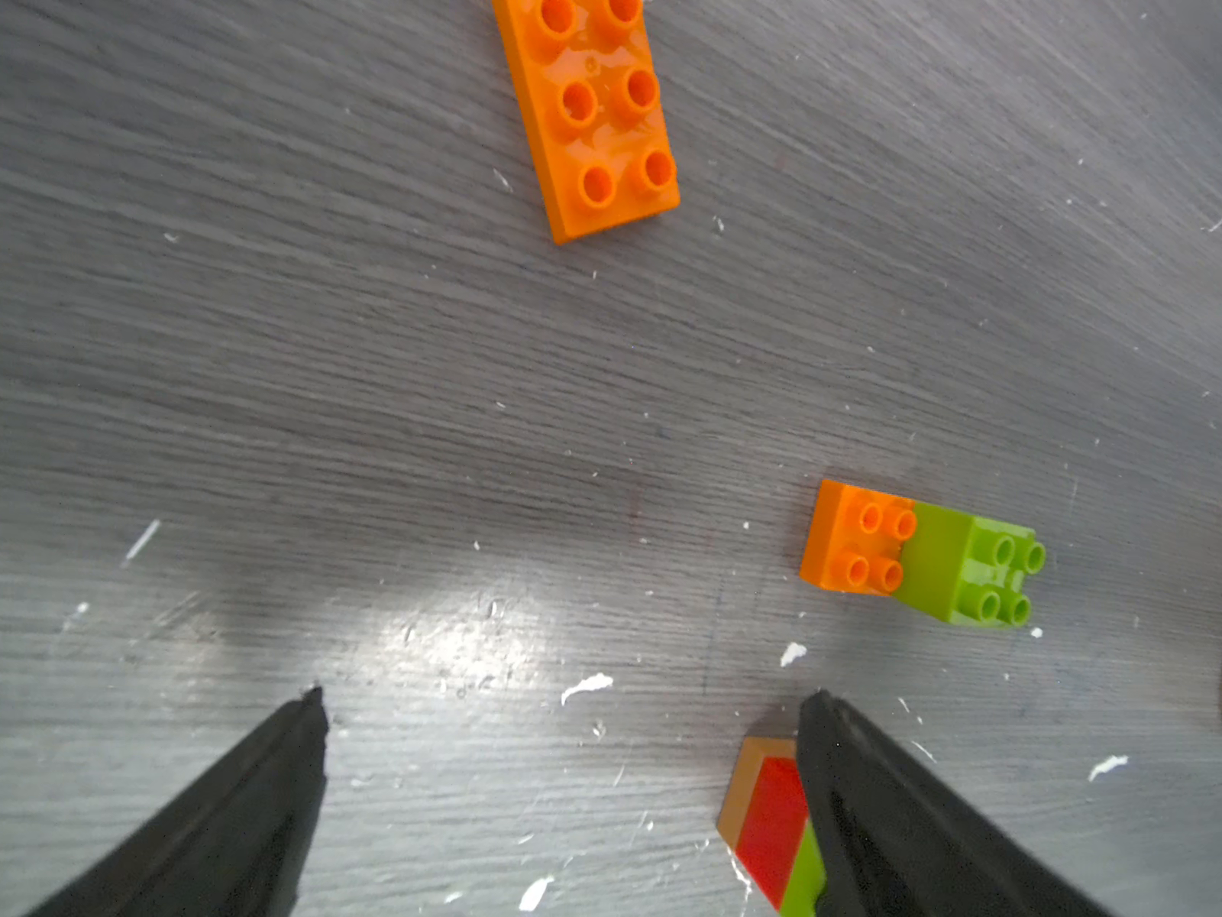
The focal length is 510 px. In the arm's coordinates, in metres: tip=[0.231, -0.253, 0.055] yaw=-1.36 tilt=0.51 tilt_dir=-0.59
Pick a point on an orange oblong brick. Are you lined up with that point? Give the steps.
Orange oblong brick: at (864, 523)
Where the gripper would land: (494, 630)
Offset right in the picture ≈ 0.114 m
Offset up in the picture ≈ 0.018 m
Picture right, in the arm's axes = (cos(yaw), sin(yaw)) = (cos(-1.36), sin(-1.36)) = (0.209, -0.978)
Picture up, in the arm's axes = (-sin(yaw), cos(yaw)) = (0.978, 0.209)
Move = offset right * picture right + offset up * picture up = 0.114 * (0.209, -0.978) + 0.018 * (0.978, 0.209) = (0.041, -0.108) m
New position = tip + move = (0.231, -0.253) + (0.041, -0.108) = (0.272, -0.361) m
Distance to move = sqrt(0.041^2 + (-0.108)^2) = 0.116 m
Lined up (within 0.02 m)? 0.116 >= 0.02, so no
